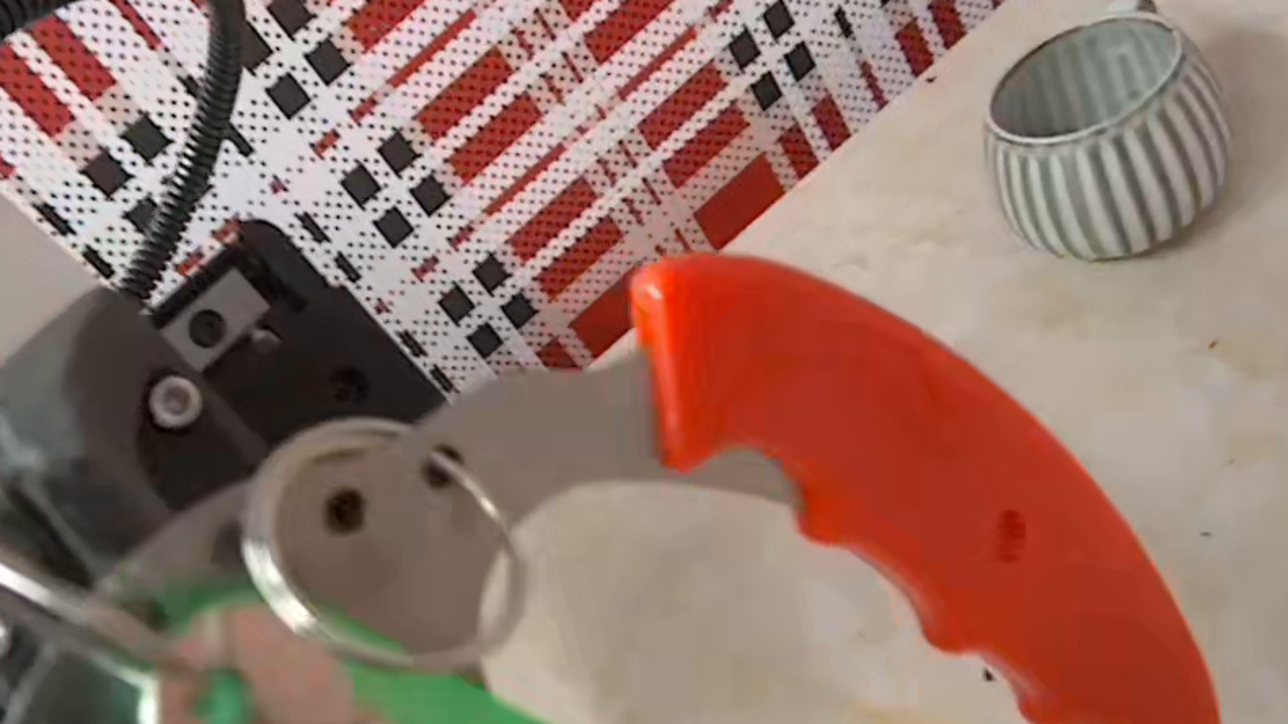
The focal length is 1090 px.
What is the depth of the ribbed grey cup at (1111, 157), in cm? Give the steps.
Real size: about 10.8 cm
Edge pixels: (1057, 36), (1152, 247)
Size in pixels = sqrt((1152 - 1057)^2 + (247 - 36)^2) = 231 px
Distance from the camera = focal length * real size / size in pixels = 1090 * 10.8 / 231 = 51.0 cm
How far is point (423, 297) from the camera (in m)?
0.749
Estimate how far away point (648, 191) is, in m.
0.775
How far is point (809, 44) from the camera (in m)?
0.776
